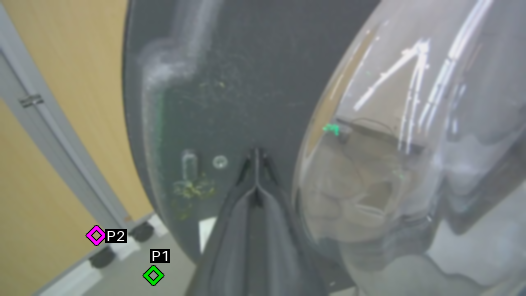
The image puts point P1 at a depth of 20 inches.
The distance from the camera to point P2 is 20 inches.
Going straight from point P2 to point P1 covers 7 inches.
